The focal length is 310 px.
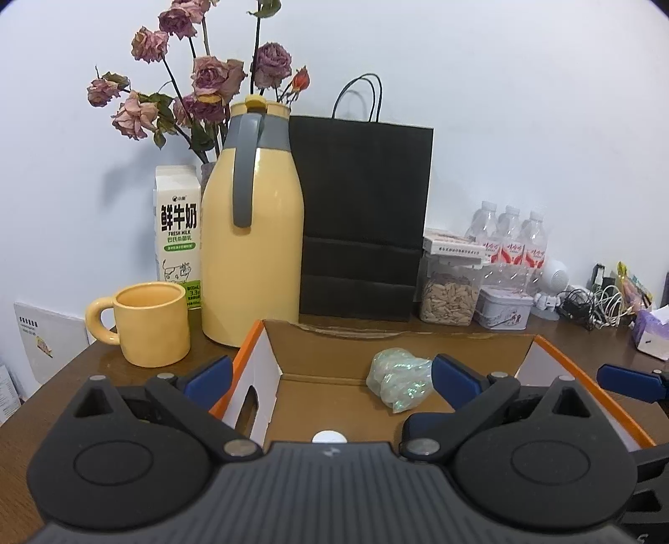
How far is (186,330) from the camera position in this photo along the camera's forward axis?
0.35m

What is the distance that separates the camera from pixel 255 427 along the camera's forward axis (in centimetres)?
22.4

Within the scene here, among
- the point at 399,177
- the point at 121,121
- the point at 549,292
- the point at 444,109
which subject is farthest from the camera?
the point at 549,292

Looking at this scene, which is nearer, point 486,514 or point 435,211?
point 486,514

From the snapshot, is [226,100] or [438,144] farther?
[438,144]

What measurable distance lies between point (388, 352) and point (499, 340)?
0.14 metres

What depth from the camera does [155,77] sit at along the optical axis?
505mm

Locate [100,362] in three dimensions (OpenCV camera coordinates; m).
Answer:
(-0.284, 0.102, 0.297)

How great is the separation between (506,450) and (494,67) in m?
0.74

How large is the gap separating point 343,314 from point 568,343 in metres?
0.44

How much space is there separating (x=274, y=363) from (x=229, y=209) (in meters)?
0.18

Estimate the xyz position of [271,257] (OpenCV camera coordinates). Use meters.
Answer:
(-0.072, -0.027, 0.367)

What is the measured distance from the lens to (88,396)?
6.8cm

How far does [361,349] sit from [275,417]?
113 mm

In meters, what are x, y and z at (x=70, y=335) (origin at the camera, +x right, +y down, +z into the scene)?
(-0.782, 0.167, 0.675)

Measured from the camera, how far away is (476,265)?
1.548ft

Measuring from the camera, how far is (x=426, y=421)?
0.785ft

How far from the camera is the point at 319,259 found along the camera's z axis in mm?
505

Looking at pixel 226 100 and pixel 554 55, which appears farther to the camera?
pixel 554 55

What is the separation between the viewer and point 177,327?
32.9cm

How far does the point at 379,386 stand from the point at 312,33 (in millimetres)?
642

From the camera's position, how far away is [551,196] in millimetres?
578

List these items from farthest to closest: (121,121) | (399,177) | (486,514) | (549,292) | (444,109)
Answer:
(549,292) > (444,109) > (399,177) > (121,121) > (486,514)
